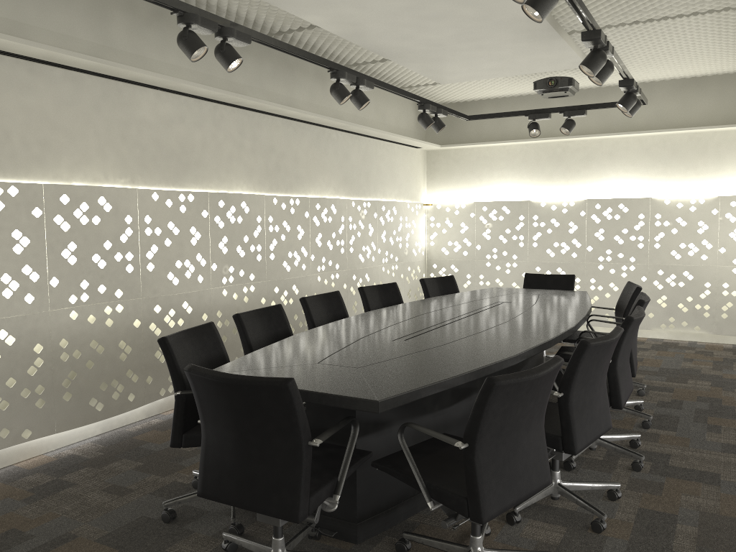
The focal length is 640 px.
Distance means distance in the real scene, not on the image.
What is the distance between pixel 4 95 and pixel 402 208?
4.28 metres

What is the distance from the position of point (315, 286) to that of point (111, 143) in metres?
2.23

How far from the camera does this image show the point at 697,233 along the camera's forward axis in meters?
6.04

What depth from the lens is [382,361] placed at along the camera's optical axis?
8.17 ft

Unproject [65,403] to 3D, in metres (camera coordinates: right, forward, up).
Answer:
(-1.61, 3.39, -0.68)

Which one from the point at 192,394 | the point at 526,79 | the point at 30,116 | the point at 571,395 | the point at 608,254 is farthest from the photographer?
the point at 608,254

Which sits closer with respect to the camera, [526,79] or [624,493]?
[624,493]

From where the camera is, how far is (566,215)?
21.8 feet

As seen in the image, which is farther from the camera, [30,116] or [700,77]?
[700,77]

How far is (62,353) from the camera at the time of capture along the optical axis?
11.3ft

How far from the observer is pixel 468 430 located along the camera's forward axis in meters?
1.88

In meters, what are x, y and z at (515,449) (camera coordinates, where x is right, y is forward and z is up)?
(0.46, 1.98, -0.54)

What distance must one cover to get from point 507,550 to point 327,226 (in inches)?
148

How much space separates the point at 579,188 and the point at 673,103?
3.84 ft

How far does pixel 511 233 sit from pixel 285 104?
3.02m

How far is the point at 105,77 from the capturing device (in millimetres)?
3586

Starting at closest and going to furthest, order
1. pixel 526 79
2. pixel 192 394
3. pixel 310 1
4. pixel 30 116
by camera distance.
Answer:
pixel 192 394 < pixel 310 1 < pixel 30 116 < pixel 526 79

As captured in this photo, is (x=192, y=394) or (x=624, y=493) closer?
(x=192, y=394)

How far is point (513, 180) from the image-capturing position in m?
7.00

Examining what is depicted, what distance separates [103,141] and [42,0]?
76 centimetres

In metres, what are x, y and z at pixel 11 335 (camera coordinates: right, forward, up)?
(-1.73, 3.10, -0.29)

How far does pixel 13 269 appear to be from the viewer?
10.2 ft

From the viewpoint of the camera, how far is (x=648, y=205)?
6228mm
